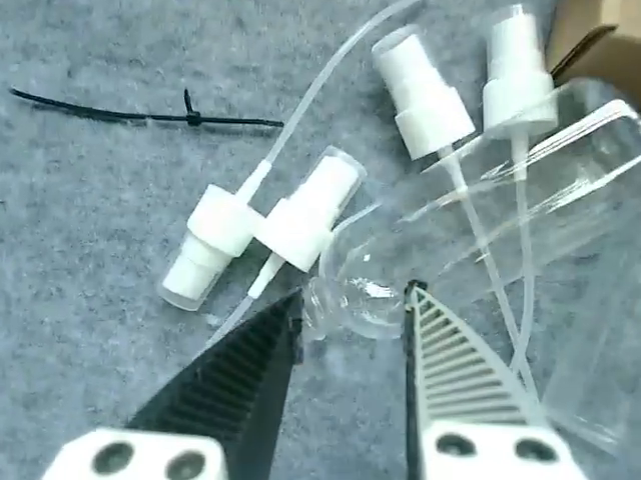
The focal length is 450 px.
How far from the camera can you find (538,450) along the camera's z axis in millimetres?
74

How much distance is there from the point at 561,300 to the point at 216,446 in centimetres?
13.0

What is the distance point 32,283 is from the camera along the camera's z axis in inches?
6.97

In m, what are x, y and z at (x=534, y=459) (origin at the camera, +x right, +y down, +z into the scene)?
(0.034, 0.035, 0.072)

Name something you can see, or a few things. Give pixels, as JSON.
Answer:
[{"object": "black cable tie", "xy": [149, 116]}]

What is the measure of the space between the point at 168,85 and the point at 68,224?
67 millimetres

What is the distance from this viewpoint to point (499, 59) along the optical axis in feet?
0.496

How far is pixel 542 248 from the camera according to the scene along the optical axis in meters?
0.147

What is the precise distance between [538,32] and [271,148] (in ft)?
0.329

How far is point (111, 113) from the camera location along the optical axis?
0.580 ft

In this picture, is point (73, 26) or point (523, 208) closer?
point (523, 208)

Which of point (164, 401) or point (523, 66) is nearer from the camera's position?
point (164, 401)

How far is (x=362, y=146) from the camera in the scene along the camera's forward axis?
0.168 meters

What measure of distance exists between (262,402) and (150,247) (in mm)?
99

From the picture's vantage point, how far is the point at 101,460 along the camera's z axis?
7.4cm

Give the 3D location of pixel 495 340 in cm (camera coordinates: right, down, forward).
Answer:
(6.1, 3.5, 15.8)

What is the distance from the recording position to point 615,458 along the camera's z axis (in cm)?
15.1

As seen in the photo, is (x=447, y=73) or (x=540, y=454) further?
(x=447, y=73)
